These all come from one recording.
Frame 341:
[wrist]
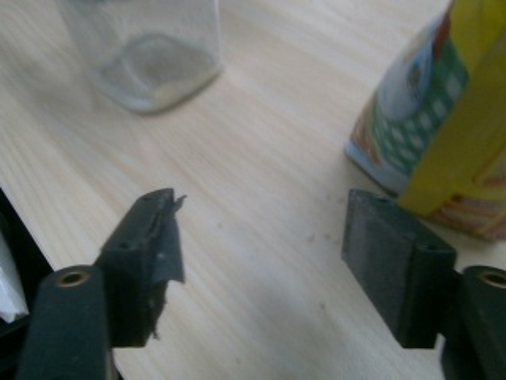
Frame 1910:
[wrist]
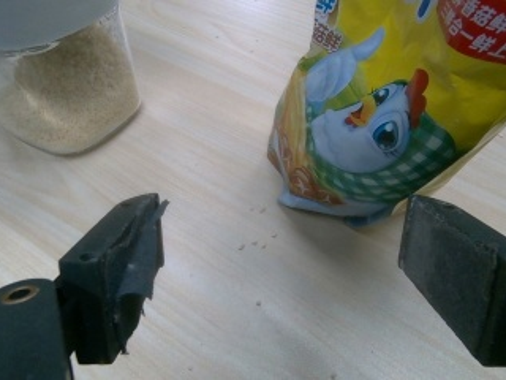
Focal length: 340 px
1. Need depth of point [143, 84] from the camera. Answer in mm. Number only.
247
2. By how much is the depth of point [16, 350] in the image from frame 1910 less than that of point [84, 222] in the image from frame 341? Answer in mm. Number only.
109
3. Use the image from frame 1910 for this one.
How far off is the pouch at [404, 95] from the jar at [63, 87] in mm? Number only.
156
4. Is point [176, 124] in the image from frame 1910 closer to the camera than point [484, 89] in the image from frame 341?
no
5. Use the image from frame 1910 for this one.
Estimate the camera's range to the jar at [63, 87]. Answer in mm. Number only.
170
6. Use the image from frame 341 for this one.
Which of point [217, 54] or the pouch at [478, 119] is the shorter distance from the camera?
pouch at [478, 119]
